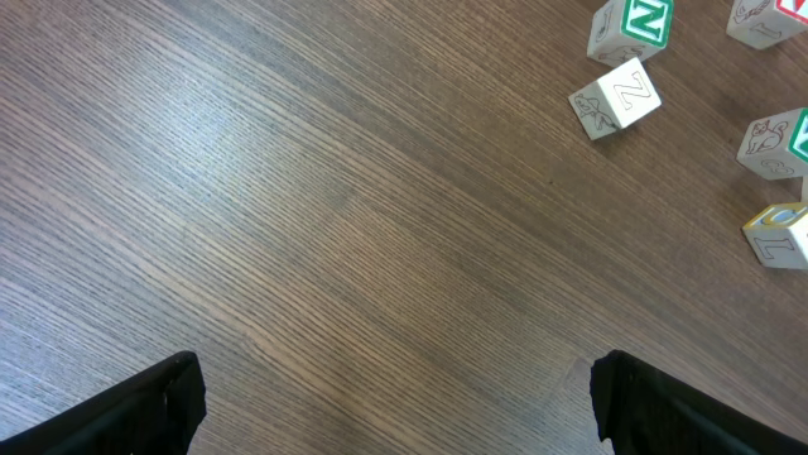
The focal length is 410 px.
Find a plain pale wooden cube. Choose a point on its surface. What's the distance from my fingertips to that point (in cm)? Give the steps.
Where the fingertips would meet: pixel (401, 373), depth ≈ 9.5 cm
Plain pale wooden cube: pixel (619, 99), depth ≈ 22.4 cm
Ahead = object depth − fingertip depth = 22.4 − 9.5 = 12.9 cm
Right of the fingertips ≈ 11.8 cm
Down from the fingertips ≈ -10.5 cm
Distance = √(ahead² + right² + down²) = √(12.9² + 11.8² + (-10.5)²) = 20.4 cm
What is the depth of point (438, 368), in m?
0.230
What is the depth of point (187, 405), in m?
0.088
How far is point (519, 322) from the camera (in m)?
0.240
